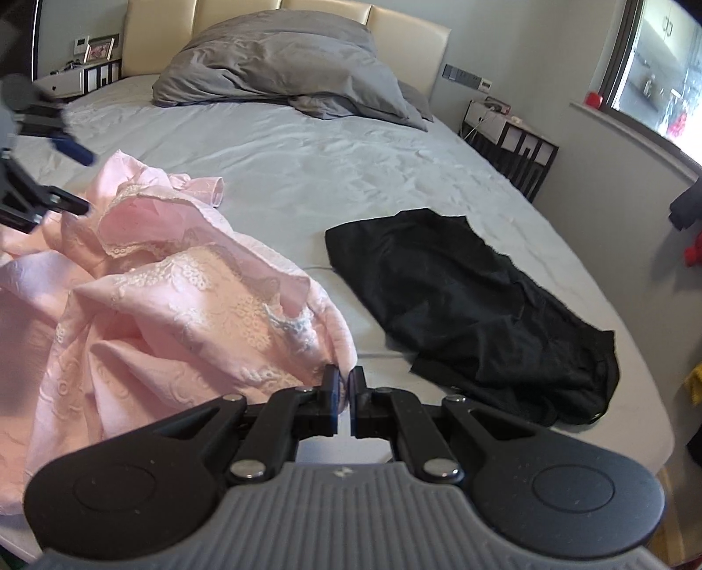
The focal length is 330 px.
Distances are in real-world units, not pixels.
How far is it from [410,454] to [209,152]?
0.683 metres

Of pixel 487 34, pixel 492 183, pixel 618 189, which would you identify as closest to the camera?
pixel 492 183

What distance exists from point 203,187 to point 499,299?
0.410 meters

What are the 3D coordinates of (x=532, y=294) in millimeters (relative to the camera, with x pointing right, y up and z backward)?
(240, 0, -383)

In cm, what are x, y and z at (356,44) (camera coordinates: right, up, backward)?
(3.3, 108.1, -111.5)

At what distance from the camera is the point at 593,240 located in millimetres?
1306

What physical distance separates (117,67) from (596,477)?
2342 millimetres

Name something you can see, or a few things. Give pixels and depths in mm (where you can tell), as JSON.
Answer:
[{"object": "grey bed sheet", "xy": [307, 176], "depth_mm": 567}, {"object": "black garment", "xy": [474, 307], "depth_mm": 344}, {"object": "pink lace-trimmed garment", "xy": [176, 307]}]

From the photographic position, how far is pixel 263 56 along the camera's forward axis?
2.892 ft

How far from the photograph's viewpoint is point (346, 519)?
0.143ft

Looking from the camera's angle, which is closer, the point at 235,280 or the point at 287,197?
the point at 235,280

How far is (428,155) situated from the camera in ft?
2.772

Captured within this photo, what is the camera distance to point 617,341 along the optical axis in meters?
0.447

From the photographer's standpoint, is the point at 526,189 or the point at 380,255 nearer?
the point at 380,255

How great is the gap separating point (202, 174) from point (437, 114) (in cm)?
180.6

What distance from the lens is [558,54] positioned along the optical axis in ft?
4.263

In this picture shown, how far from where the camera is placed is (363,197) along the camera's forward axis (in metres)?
0.545

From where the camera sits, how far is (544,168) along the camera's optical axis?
5.197 ft
